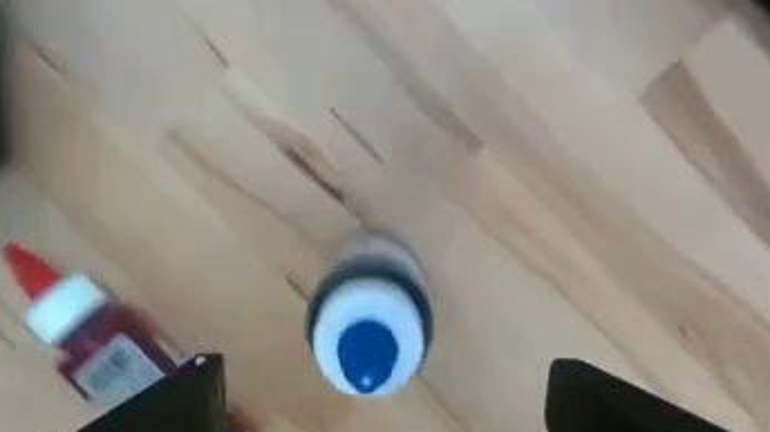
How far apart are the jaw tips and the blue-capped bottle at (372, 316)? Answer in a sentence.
The Euclidean distance from the gripper fingertips to the blue-capped bottle at (372, 316) is 0.068 m.
